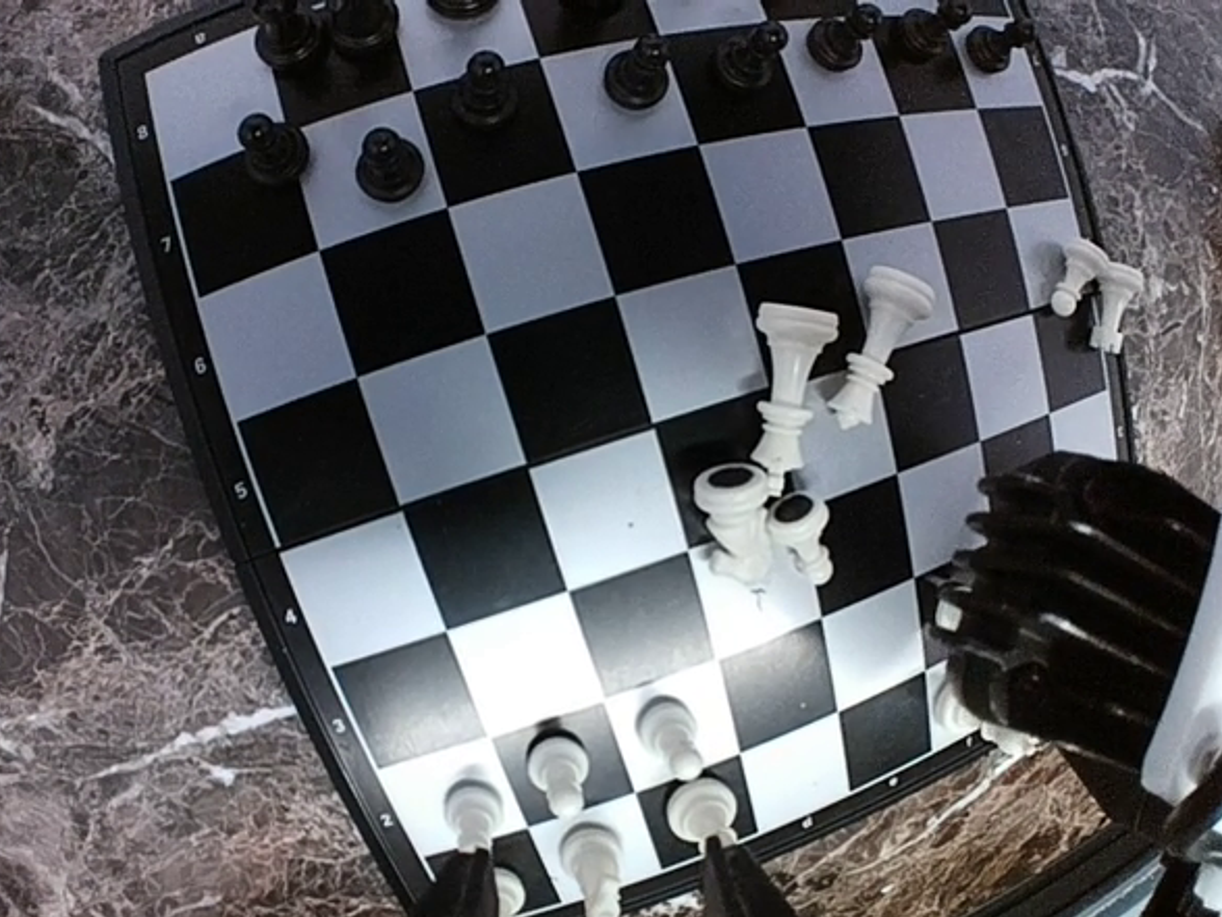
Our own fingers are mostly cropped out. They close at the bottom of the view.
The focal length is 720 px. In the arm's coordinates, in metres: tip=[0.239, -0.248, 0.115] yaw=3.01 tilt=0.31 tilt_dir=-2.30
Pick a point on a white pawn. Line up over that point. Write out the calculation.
White pawn: at (732, 493)
Spot straight below the gripper: (534, 664)
Error right in the image ≈ 0.045 m
Error up in the image ≈ 0.043 m
Image right, in the arm's axes = (cos(yaw), sin(yaw)) = (cos(3.01), sin(3.01)) = (-0.991, 0.131)
Image up, in the arm's axes = (-sin(yaw), cos(yaw)) = (-0.131, -0.991)
Move = error right × image right + error up × image up = 0.045 × (-0.991, 0.131) + 0.043 × (-0.131, -0.991) = (-0.050, -0.037) m
New position = tip + move = (0.239, -0.248) + (-0.050, -0.037) = (0.189, -0.285) m
Distance to move = √((-0.050)² + (-0.037)²) = 0.062 m
Already lined up (within 0.02 m)? 0.062 ≥ 0.02, so no
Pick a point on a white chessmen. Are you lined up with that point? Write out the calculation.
White chessmen: at (902, 300)
Spot straight below the gripper: (534, 664)
Error right in the image ≈ 0.091 m
Error up in the image ≈ 0.089 m
Image right, in the arm's axes = (cos(yaw), sin(yaw)) = (cos(3.01), sin(3.01)) = (-0.991, 0.131)
Image up, in the arm's axes = (-sin(yaw), cos(yaw)) = (-0.131, -0.991)
Move = error right × image right + error up × image up = 0.091 × (-0.991, 0.131) + 0.089 × (-0.131, -0.991) = (-0.102, -0.076) m
New position = tip + move = (0.239, -0.248) + (-0.102, -0.076) = (0.137, -0.324) m
Distance to move = √((-0.102)² + (-0.076)²) = 0.127 m
Lined up (within 0.02 m)? 0.127 ≥ 0.02, so no
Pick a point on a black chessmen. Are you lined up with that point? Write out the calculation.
Black chessmen: at (639, 71)
Spot straight below the gripper: (534, 664)
Error right in the image ≈ 0.027 m
Error up in the image ≈ 0.143 m
Image right, in the arm's axes = (cos(yaw), sin(yaw)) = (cos(3.01), sin(3.01)) = (-0.991, 0.131)
Image up, in the arm's axes = (-sin(yaw), cos(yaw)) = (-0.131, -0.991)
Move = error right × image right + error up × image up = 0.027 × (-0.991, 0.131) + 0.143 × (-0.131, -0.991) = (-0.045, -0.138) m
New position = tip + move = (0.239, -0.248) + (-0.045, -0.138) = (0.194, -0.386) m
Distance to move = √((-0.045)² + (-0.138)²) = 0.145 m
Lined up (within 0.02 m)? 0.145 ≥ 0.02, so no
